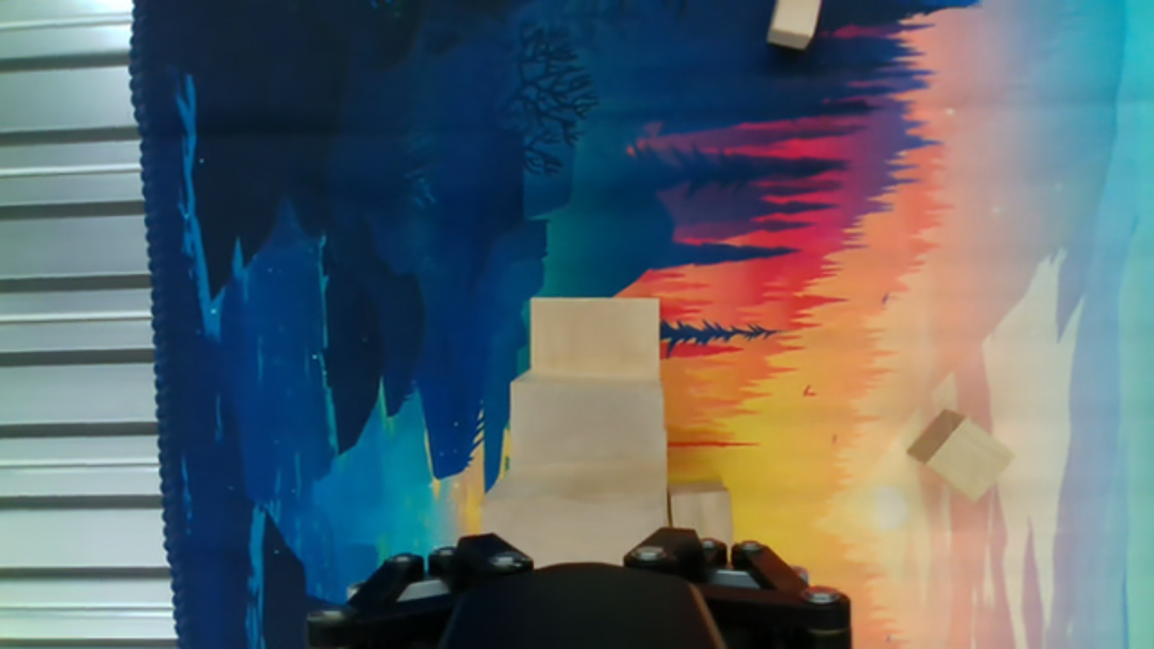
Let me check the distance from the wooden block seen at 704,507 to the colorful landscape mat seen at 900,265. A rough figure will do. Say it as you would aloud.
One hundred fifty-nine millimetres

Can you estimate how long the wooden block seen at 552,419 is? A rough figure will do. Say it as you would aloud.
Fifty-eight millimetres

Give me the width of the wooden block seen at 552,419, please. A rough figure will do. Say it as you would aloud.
Thirty-one millimetres

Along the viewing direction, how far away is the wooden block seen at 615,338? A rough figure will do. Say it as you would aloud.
Three hundred seventy millimetres

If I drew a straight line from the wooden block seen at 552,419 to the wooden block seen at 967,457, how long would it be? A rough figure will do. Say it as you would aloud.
Two hundred twelve millimetres

